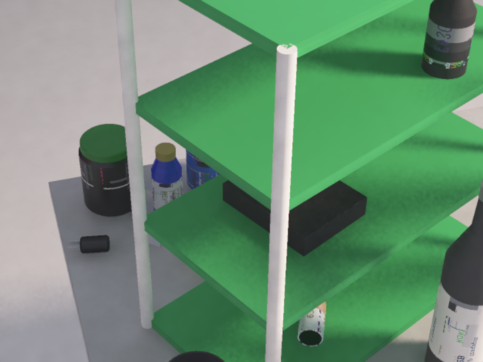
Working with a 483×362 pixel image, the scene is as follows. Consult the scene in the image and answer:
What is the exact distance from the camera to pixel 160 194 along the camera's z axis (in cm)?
142.7

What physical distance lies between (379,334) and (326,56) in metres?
0.381

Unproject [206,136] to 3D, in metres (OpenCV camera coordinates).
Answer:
(-0.037, -0.047, 1.013)

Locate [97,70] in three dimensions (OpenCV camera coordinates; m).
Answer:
(-0.475, -0.365, 3.177)

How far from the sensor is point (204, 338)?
4.123 feet

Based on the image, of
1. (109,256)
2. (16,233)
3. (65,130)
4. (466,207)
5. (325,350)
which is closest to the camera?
(325,350)

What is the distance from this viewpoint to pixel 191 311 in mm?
1294

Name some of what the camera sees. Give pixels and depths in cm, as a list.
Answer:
- charger (91,244): 138.7 cm
- jar (105,170): 139.8 cm

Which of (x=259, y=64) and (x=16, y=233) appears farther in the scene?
(x=16, y=233)

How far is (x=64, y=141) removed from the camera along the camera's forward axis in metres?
2.873

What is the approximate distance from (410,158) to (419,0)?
20.7 centimetres

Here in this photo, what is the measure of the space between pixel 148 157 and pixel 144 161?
1.8 cm

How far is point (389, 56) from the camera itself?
3.740 feet

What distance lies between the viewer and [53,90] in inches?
121.31

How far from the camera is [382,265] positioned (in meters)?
1.366

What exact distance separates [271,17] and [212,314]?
0.545 m

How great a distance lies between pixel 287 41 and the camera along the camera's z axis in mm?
827

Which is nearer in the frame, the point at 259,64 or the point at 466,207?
the point at 259,64
